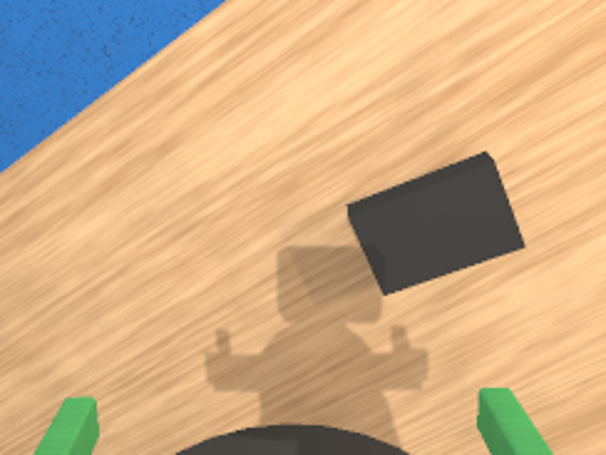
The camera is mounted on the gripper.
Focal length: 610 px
(1) Let me know the depth of the box located at (435, 225).
A) 72 cm B) 23 cm C) 13 cm D) 41 cm
Solution: D
(2) At what distance from the camera does the surface at (321, 391) appear?
A) 26 cm B) 14 cm C) 50 cm D) 95 cm
Solution: C
(3) Camera distance of the surface at (1, 443)?
A) 13 cm B) 27 cm C) 7 cm D) 54 cm
Solution: D
(4) Depth estimate for the surface at (592, 242), please.
A) 93 cm B) 44 cm C) 20 cm D) 10 cm
Solution: B
(5) Between the surface at (592, 242) and the box located at (435, 225), what's the distance?
A) 7 cm B) 12 cm
Solution: B
